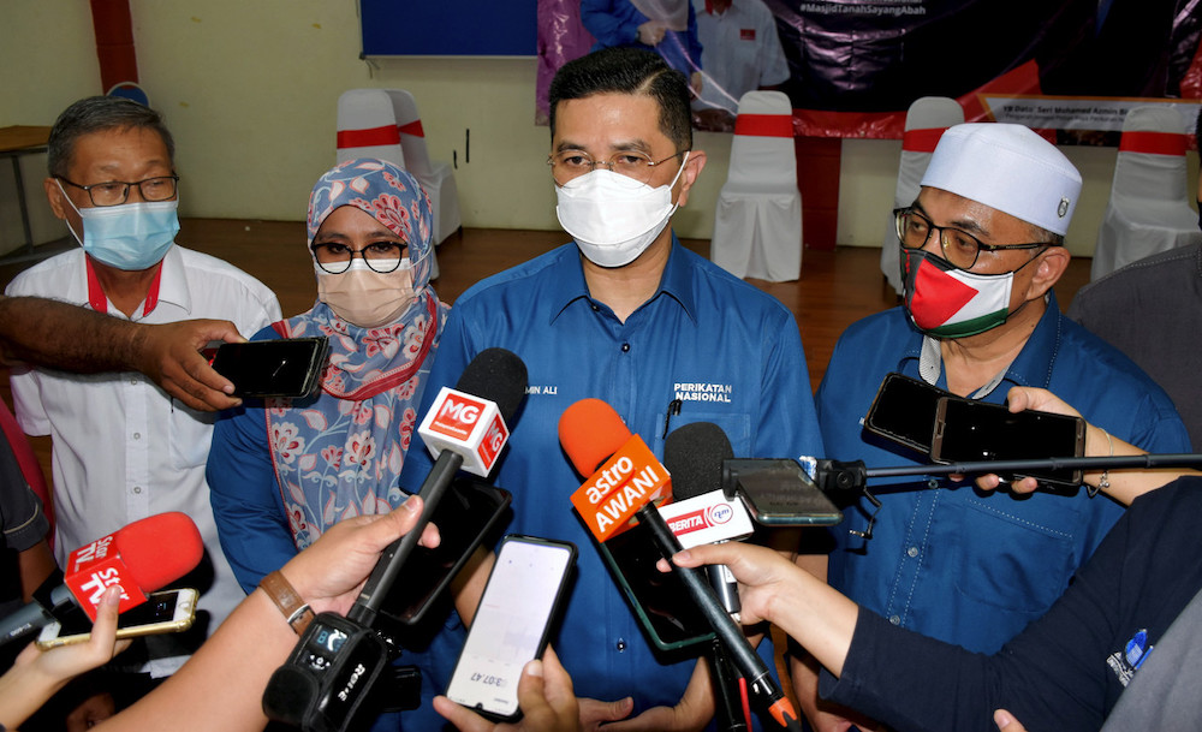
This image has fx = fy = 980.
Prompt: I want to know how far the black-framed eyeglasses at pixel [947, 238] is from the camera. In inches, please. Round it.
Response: 41

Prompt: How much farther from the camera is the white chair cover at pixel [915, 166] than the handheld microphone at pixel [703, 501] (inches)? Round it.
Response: 111

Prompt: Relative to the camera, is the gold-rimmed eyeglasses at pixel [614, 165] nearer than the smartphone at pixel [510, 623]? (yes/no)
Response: no

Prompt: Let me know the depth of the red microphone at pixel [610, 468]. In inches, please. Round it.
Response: 29

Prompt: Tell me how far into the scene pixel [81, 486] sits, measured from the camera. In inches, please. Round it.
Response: 49

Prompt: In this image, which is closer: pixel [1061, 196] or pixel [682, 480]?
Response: pixel [682, 480]

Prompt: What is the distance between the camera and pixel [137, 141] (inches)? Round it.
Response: 50

